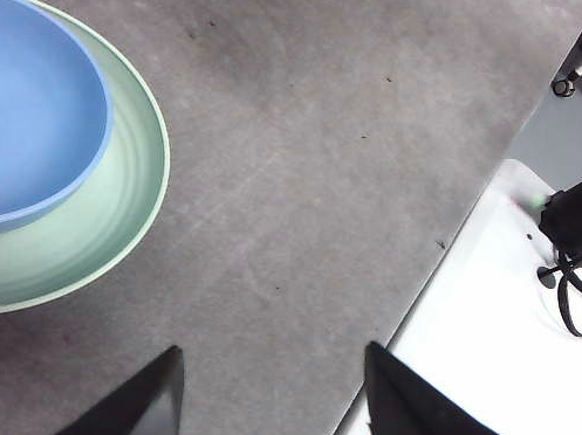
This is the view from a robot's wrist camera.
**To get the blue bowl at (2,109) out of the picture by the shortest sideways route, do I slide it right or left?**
left

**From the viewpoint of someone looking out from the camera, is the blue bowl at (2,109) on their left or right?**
left

